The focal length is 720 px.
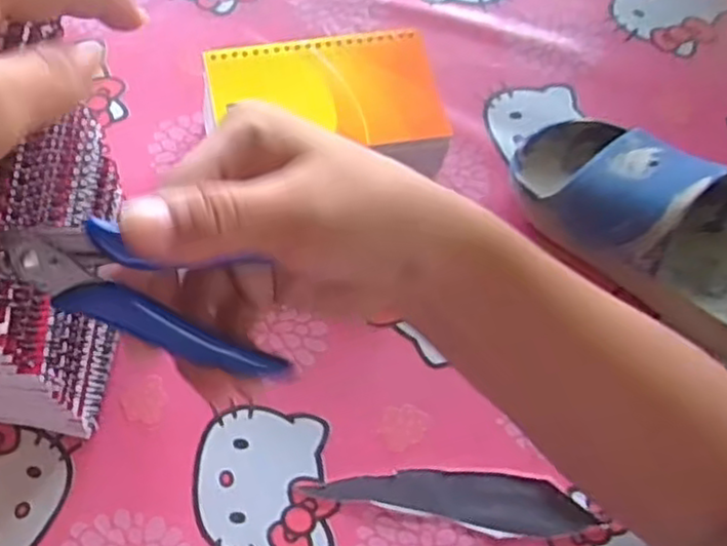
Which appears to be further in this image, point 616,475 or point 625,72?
point 625,72

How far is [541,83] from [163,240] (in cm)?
39.5

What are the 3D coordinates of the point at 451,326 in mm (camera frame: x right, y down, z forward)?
(29, 20, 278)

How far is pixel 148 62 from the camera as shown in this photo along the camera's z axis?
487 mm

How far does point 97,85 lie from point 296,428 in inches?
10.60

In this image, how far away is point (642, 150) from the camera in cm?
45.4

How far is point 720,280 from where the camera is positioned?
1.509ft

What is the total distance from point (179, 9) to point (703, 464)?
0.426 metres

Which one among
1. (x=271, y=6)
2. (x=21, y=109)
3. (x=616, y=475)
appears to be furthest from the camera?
(x=271, y=6)

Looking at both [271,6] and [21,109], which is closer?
[21,109]

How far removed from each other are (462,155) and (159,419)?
0.256 m

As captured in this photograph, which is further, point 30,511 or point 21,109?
point 30,511

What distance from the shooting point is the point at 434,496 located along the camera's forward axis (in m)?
0.384

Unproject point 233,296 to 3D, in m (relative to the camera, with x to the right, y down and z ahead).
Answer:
(-0.050, 0.009, 0.261)

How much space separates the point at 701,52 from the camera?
1.842 ft

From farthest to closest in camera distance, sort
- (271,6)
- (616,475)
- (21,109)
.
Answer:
1. (271,6)
2. (616,475)
3. (21,109)

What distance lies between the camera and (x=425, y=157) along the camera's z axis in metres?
0.430

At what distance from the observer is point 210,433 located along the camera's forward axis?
0.377 meters

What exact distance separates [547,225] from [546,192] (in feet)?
0.065

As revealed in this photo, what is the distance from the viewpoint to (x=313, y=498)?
0.371 m

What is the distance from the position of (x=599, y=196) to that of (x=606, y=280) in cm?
5.2

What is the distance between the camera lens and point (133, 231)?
0.635 ft

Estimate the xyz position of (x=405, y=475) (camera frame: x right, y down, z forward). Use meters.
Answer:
(0.018, 0.107, 0.387)
